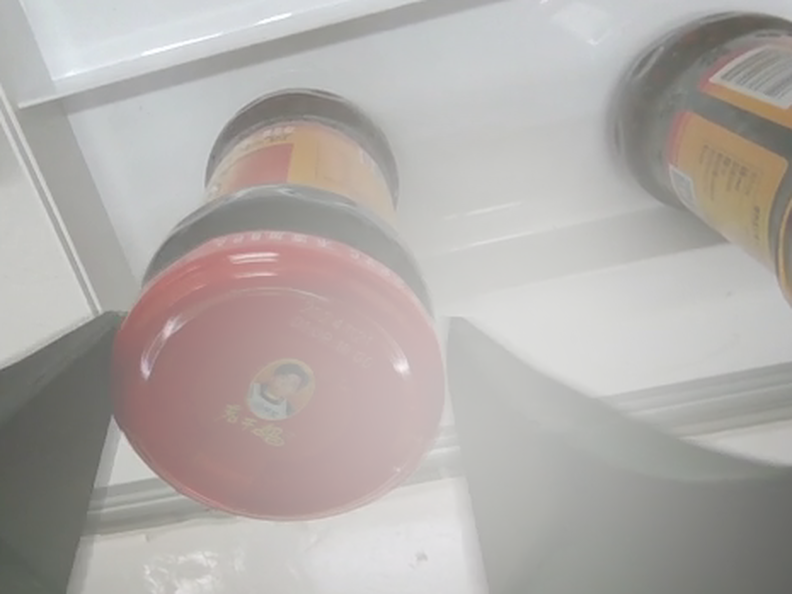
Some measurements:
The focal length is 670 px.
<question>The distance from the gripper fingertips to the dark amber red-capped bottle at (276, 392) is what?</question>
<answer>25 mm</answer>
